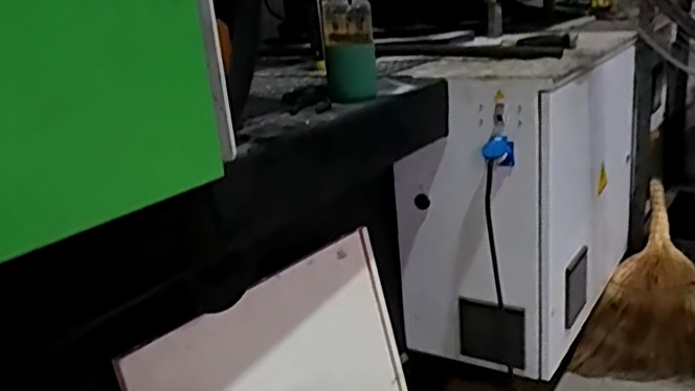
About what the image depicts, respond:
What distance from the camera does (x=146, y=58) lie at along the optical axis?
0.654 metres

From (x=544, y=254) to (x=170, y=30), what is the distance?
89.3 cm

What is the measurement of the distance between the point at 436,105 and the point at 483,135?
135mm

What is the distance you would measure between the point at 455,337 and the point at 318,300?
1.579 feet

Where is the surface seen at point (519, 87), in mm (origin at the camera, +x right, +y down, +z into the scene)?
(320, -201, 1223)

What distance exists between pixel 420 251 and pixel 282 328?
487 mm

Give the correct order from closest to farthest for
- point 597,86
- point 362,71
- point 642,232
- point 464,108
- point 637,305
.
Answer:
point 362,71 < point 464,108 < point 597,86 < point 637,305 < point 642,232

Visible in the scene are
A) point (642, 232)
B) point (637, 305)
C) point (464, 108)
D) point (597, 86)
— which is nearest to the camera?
point (464, 108)

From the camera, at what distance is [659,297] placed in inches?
68.24

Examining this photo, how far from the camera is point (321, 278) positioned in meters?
1.152

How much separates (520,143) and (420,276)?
1.321 ft

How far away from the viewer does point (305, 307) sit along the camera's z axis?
110.9cm

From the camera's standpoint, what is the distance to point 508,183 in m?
1.277

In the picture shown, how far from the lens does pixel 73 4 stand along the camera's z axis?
49.7 cm

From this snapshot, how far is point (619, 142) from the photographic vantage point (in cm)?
167.8

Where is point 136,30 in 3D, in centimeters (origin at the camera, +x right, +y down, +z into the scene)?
(-20.2, -15.8, 63.1)

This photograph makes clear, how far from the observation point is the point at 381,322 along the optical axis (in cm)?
127.2

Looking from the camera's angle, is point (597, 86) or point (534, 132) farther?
point (597, 86)

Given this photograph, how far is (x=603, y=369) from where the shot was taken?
1.676 m

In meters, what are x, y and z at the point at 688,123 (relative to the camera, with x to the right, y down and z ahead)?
(1.171, -0.246, 2.264)

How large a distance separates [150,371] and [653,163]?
165.7cm

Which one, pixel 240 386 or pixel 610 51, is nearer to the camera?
pixel 240 386

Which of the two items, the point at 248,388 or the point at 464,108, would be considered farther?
the point at 464,108
